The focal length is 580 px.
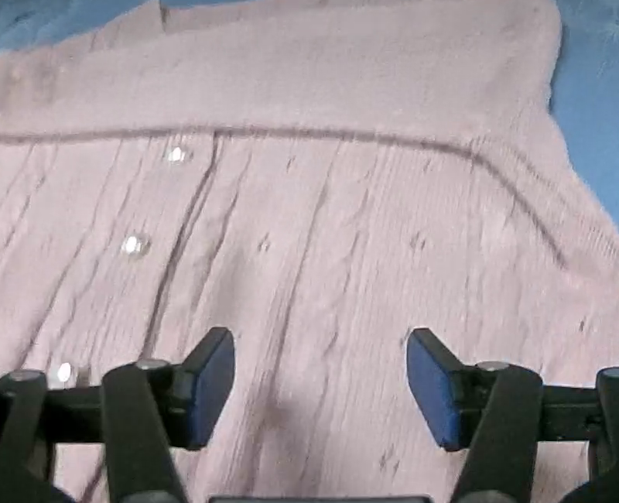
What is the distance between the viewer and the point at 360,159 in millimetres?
288

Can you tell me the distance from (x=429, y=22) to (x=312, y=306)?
23.7 centimetres

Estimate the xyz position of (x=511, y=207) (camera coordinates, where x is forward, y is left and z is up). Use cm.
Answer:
(24.4, -9.0, 1.9)

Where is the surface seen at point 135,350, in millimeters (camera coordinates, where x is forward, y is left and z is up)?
(220, 69, -40)

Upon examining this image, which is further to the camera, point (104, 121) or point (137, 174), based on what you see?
point (104, 121)

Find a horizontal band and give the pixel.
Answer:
(281,74)

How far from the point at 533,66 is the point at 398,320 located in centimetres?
18.2

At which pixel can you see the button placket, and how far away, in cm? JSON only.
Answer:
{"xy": [157, 206], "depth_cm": 28.8}

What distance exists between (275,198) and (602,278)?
15.5 centimetres

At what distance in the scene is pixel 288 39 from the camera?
1.249ft

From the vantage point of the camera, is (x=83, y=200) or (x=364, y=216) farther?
(x=83, y=200)

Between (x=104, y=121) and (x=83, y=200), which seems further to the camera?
(x=104, y=121)

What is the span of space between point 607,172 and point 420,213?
0.095m

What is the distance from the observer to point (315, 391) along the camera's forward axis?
198 mm

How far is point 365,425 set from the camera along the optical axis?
0.185m

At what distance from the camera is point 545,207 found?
0.229 meters

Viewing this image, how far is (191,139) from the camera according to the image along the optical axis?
32.3 centimetres

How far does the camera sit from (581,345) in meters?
0.185

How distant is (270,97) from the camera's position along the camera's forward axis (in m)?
0.337
